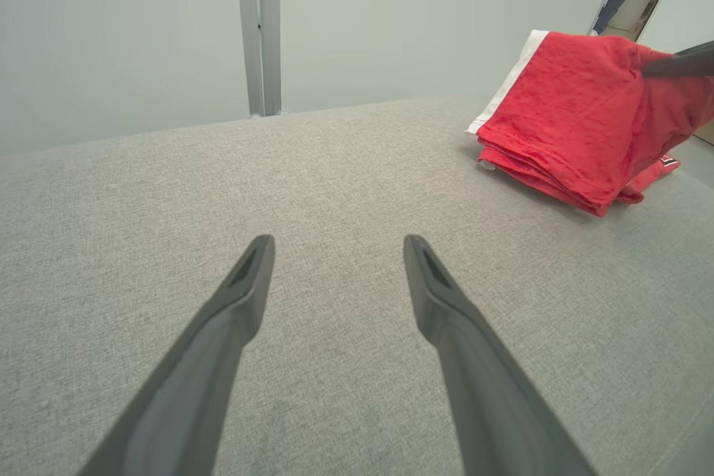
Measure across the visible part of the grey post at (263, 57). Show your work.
Actual size ≈ 7.1 cm
Opposite edges: (244, 58), (280, 57)
Size in the image = √((280 − 244)² + (58 − 57)²) = 36 px
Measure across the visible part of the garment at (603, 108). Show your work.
Actual size ≈ 15.6 cm
Opposite edges: (565, 202), (631, 41)
Size in the image = √((631 − 565)² + (202 − 41)²) = 174 px
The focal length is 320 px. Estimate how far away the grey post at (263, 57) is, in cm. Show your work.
Depth = focal length × actual size ÷ size in the image = 320 × 7.1 ÷ 36 = 63.1 cm
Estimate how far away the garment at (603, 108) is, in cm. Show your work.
Depth = focal length × actual size ÷ size in the image = 320 × 15.6 ÷ 174 = 28.7 cm
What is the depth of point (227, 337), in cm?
7.2
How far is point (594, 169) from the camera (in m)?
0.29
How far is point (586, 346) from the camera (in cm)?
21.3
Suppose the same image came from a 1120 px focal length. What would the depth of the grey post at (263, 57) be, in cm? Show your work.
Depth = focal length × actual size ÷ size in the image = 1120 × 7.1 ÷ 36 = 220.9 cm
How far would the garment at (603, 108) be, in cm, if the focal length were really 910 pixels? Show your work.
Depth = focal length × actual size ÷ size in the image = 910 × 15.6 ÷ 174 = 81.6 cm
